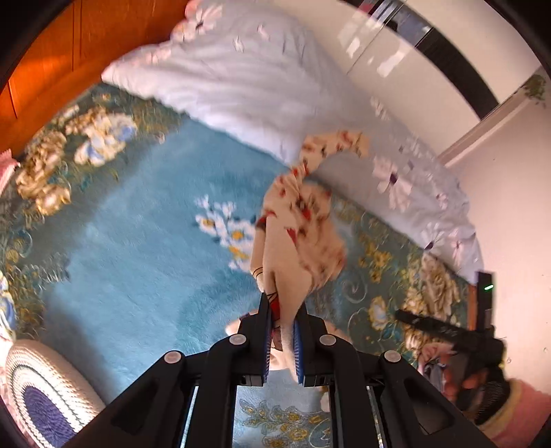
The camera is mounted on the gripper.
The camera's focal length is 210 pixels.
Report the depth value at the point at (217, 311).

34.3 centimetres

Check: the pale flowered duvet located at (241, 79) nearer than 110 centimetres to camera?

Yes

hey which is further back, the point at (397, 267) or the point at (377, 345)

The point at (397, 267)

Between the point at (241, 306) and the pale flowered duvet located at (241, 79), what's the distance?

62.2 centimetres

Could you figure out which of the point at (348, 94) and the point at (241, 306) is farther away?

The point at (348, 94)

What is the distance between the camera and the point at (329, 366)?

6.8 centimetres

Under 70 centimetres from the camera, the point at (347, 247)?

Yes

